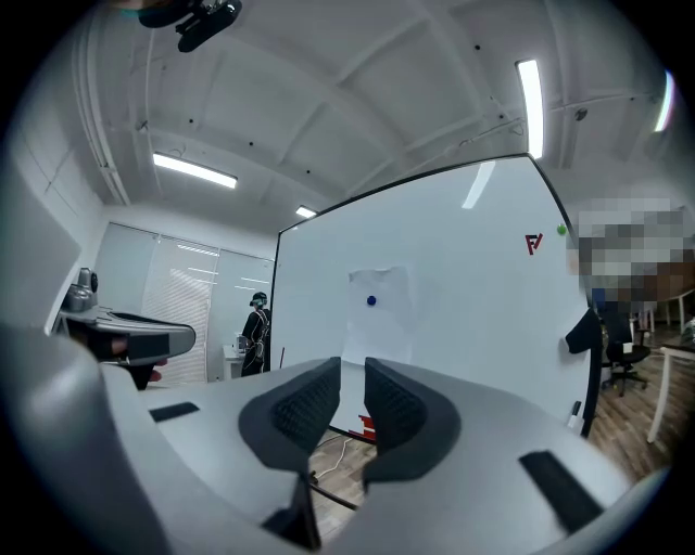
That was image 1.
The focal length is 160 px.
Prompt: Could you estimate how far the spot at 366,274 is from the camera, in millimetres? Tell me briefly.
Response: 548 millimeters.

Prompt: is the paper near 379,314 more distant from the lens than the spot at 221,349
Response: Nope.

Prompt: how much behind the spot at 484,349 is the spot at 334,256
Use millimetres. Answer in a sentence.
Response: The spot at 334,256 sits 326 millimeters further back.

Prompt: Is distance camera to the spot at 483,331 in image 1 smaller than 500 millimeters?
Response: Yep.

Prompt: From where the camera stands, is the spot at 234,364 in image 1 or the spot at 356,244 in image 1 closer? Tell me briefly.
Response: The spot at 356,244 in image 1.

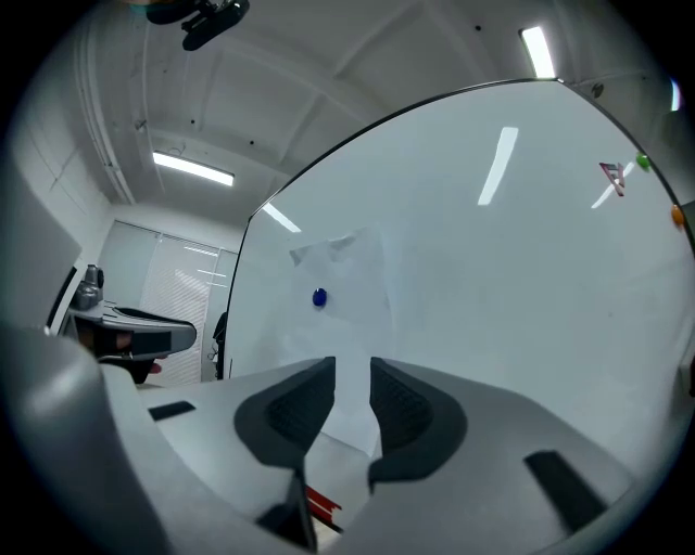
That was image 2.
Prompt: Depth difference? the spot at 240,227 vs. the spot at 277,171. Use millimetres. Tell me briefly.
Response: Approximately 491 millimeters.

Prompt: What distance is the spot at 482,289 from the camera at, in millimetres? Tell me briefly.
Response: Roughly 140 millimeters from the viewpoint.

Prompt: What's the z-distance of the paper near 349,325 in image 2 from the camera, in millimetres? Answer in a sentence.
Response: It's 223 millimeters away.

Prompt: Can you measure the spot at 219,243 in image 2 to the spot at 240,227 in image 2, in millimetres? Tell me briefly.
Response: About 522 millimeters apart.

